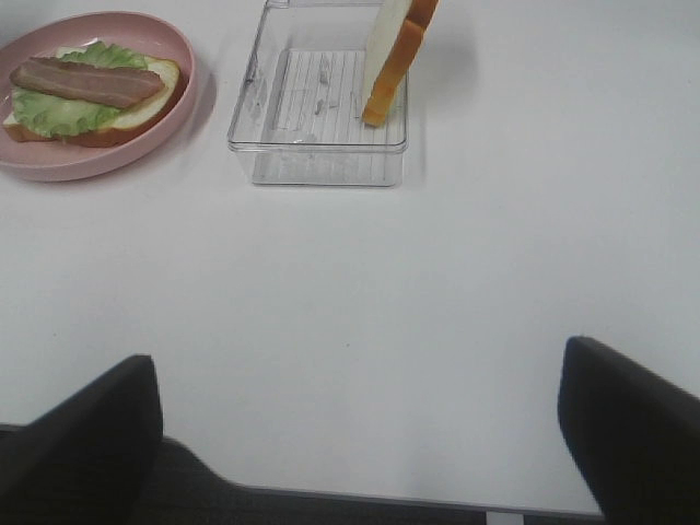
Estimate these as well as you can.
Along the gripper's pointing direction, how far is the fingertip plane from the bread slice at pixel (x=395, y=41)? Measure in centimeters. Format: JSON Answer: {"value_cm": 31}
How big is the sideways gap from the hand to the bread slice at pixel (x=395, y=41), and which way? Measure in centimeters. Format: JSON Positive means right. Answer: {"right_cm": 4}
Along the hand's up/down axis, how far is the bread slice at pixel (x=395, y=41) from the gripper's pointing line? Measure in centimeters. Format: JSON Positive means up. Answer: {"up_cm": 7}
